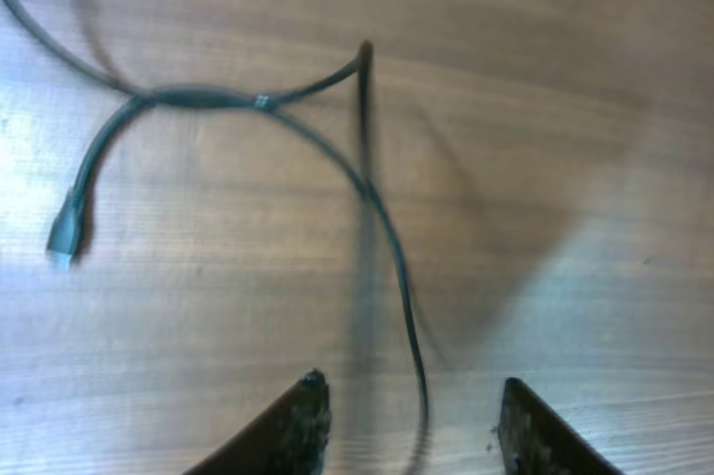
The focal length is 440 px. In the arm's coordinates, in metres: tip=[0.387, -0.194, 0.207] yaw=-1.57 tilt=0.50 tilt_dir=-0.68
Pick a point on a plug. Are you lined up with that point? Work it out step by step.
Plug: at (65, 235)
Spot straight below the gripper: (314, 268)
Error right in the image ≈ -0.144 m
Error up in the image ≈ 0.024 m
Image right, in the arm's axes = (cos(yaw), sin(yaw)) = (cos(-1.57), sin(-1.57)) = (0.001, -1.000)
Image up, in the arm's axes = (-sin(yaw), cos(yaw)) = (1.000, 0.001)
Move = error right × image right + error up × image up = -0.144 × (0.001, -1.000) + 0.024 × (1.000, 0.001) = (0.024, 0.144) m
Goal = tip + move = (0.387, -0.194) + (0.024, 0.144) = (0.411, -0.050) m
Length of the move = √(0.024² + 0.144²) = 0.146 m
Lined up (within 0.02 m)? 0.146 ≥ 0.02, so no
